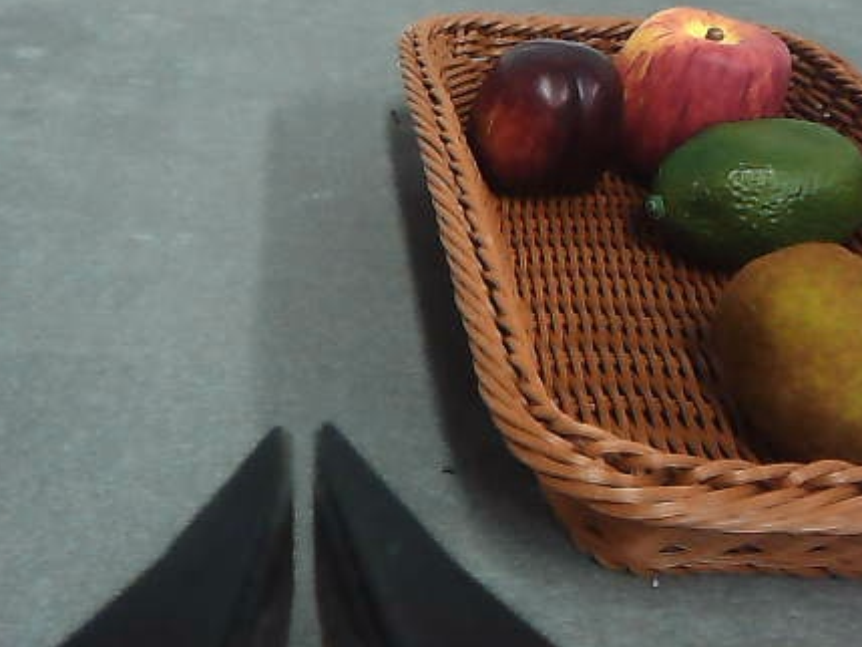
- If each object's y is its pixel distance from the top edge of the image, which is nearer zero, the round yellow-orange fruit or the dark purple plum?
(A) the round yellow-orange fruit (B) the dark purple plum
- (B) the dark purple plum
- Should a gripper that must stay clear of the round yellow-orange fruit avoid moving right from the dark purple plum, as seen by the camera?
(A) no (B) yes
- (B) yes
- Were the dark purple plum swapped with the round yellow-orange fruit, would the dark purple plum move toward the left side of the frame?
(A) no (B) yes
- (A) no
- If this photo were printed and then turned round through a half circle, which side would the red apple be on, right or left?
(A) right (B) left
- (B) left
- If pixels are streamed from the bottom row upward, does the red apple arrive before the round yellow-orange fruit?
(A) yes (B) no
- (B) no
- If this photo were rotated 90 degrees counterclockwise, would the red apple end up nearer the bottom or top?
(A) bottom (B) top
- (B) top
